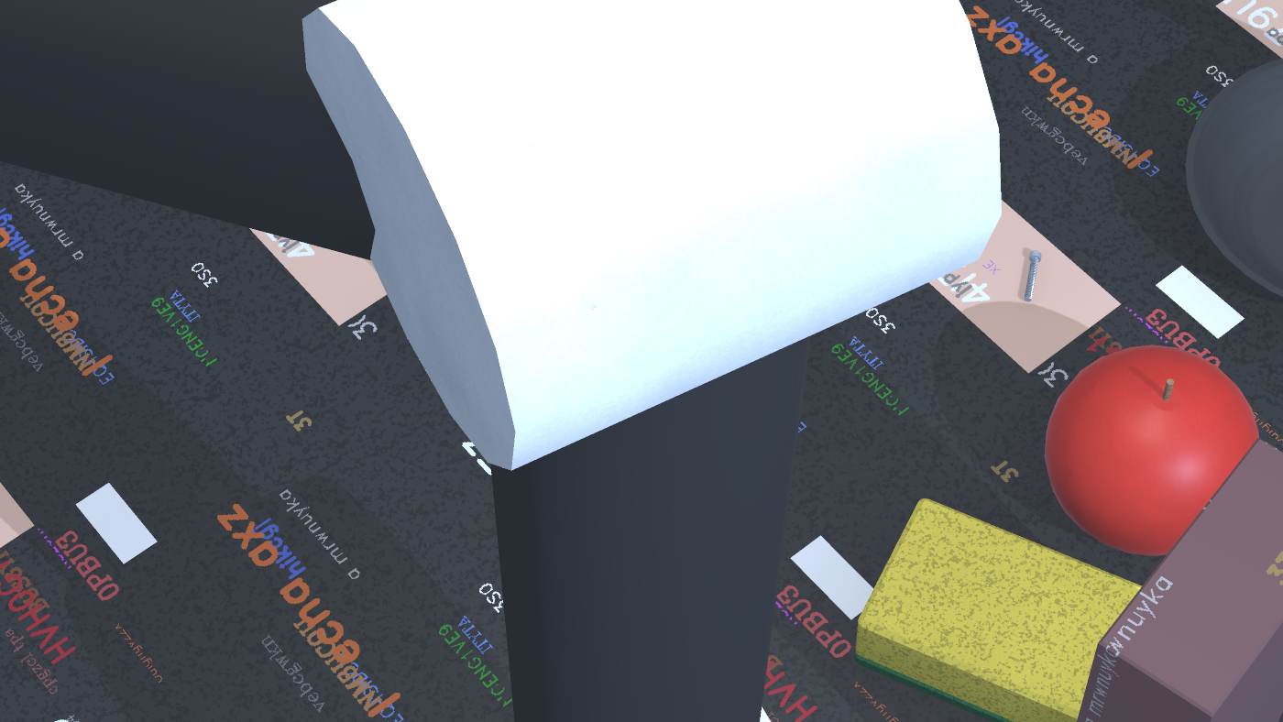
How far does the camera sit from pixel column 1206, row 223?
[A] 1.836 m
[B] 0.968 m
B
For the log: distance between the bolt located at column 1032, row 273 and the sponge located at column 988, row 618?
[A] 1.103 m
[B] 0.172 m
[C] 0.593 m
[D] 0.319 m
B
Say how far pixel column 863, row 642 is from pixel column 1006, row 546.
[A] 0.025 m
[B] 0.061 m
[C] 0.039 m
B
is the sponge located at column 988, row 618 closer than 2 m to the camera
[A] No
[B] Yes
B
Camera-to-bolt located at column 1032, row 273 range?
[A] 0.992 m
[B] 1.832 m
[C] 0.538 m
A
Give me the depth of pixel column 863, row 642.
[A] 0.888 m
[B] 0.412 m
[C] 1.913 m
A
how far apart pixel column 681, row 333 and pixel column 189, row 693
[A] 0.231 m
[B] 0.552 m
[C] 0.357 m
B
